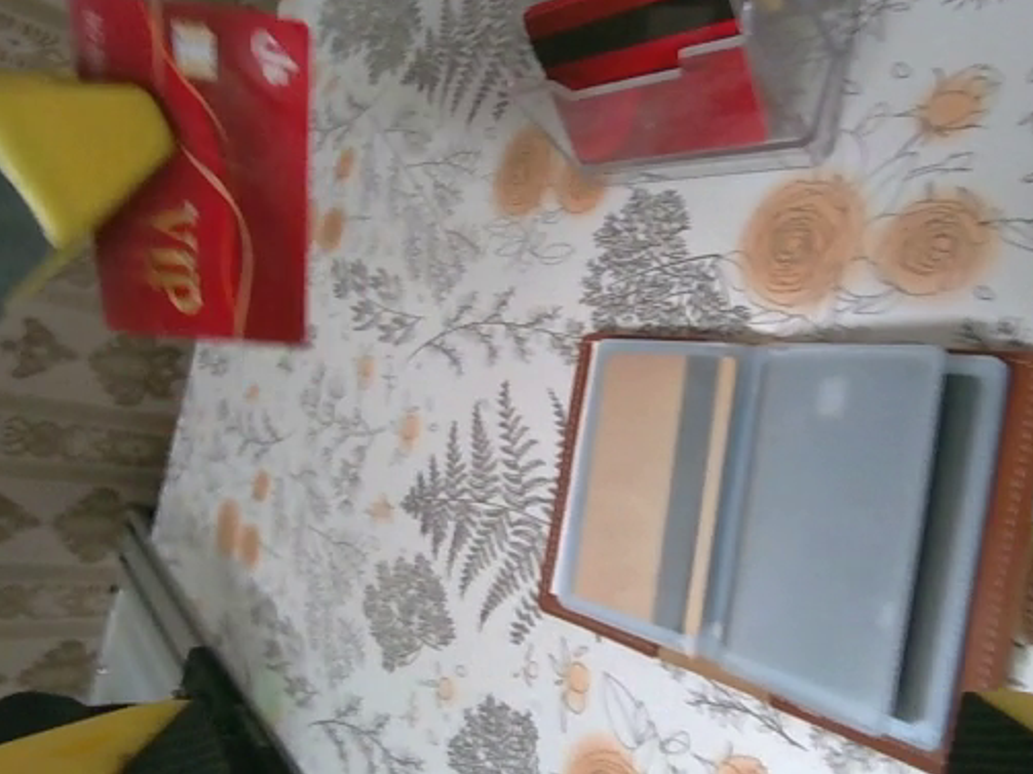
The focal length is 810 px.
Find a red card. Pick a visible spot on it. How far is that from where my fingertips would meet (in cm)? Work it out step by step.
Where the fingertips would meet: pixel (587, 733), depth: about 9.3 cm
Red card: pixel (204, 255), depth: about 21.0 cm
Forward = object depth - fingertip depth = 21.0 - 9.3 = 11.7 cm
Right of the fingertips: about -9.9 cm
Down from the fingertips: about -8.1 cm
Total distance = sqrt(forward^2 + right^2 + down^2) = sqrt(11.7^2 + (-9.9)^2 + (-8.1)^2) = 17.3 cm
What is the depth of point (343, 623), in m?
0.41
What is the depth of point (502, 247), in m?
0.35
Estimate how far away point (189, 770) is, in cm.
8.7
